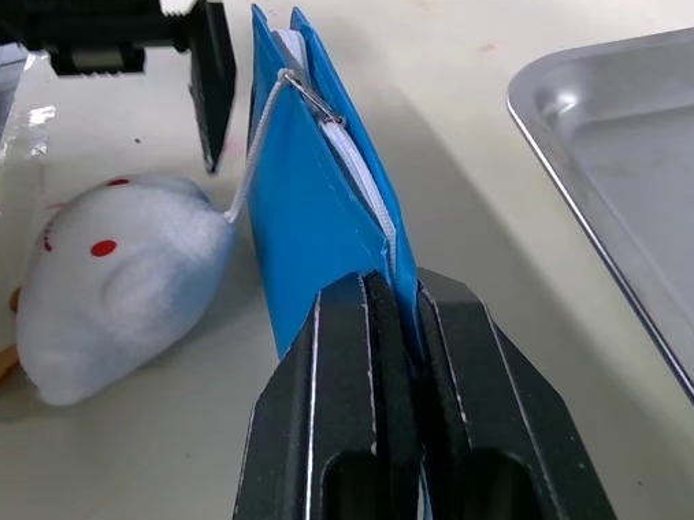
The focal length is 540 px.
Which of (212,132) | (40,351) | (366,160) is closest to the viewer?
(366,160)

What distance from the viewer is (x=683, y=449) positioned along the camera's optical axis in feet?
0.50

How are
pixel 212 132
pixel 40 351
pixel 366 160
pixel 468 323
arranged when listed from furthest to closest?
pixel 212 132 → pixel 40 351 → pixel 366 160 → pixel 468 323

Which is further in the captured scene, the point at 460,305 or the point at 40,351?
the point at 40,351

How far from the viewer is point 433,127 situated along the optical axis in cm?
26.7

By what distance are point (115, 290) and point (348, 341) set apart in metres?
0.12

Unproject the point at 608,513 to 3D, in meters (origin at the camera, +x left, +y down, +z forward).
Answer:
(-0.027, 0.027, 0.057)

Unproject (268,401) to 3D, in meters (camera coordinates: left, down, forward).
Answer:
(0.010, 0.018, 0.066)

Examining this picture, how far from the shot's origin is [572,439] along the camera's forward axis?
6.2 cm

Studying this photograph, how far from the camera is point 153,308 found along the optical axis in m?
0.16

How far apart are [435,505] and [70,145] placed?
290 millimetres

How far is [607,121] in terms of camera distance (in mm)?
256

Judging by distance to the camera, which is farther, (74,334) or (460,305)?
(74,334)

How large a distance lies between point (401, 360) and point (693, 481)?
0.406 ft

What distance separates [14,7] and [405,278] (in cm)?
18.4

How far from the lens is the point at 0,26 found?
18.8 cm

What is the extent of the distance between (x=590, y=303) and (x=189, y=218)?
0.462ft

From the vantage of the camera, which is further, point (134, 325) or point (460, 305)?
point (134, 325)

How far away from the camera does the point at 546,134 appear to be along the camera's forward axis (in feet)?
0.80

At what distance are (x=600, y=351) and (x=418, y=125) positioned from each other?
14.4cm

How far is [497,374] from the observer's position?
67 mm

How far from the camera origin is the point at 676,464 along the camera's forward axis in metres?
0.15

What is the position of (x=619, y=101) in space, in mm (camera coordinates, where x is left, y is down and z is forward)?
(-130, -76, 256)
